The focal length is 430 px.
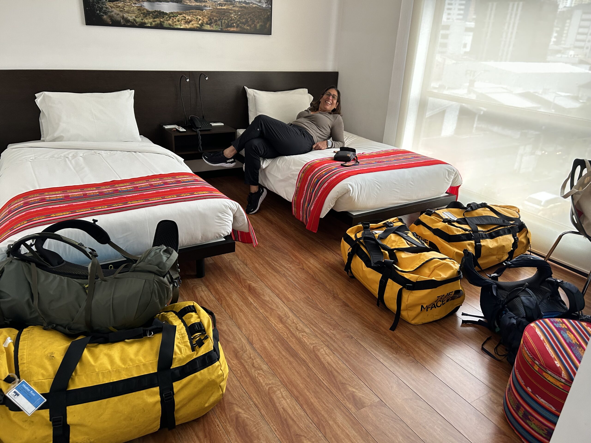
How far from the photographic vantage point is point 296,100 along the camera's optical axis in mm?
4219

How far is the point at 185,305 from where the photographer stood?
1.77 metres

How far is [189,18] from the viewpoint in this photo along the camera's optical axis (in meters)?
3.71

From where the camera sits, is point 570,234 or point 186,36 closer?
point 570,234

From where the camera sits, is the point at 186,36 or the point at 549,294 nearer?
the point at 549,294

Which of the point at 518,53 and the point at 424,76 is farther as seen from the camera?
the point at 424,76

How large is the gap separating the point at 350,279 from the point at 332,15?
10.0 ft

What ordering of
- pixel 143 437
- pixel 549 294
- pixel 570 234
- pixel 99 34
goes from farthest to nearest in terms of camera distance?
pixel 99 34, pixel 570 234, pixel 549 294, pixel 143 437

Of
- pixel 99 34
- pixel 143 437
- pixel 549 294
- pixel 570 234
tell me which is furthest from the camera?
pixel 99 34

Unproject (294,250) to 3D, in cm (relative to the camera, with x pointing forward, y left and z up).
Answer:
(293, 1, -20)

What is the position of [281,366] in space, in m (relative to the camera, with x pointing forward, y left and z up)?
(1.88, 0.06, -0.64)

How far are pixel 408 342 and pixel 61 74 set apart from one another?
3.22 metres

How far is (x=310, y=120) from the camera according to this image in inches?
149

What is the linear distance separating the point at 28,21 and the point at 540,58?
3662 mm

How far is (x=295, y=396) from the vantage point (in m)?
1.73

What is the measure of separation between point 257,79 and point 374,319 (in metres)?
2.83

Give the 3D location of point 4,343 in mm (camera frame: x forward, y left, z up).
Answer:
(1378, 938, -394)

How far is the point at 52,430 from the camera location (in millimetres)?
1317

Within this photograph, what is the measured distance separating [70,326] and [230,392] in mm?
661

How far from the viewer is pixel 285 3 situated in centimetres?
412

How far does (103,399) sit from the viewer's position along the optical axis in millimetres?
1373

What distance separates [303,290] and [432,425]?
1041mm

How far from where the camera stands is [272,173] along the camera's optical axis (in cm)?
343
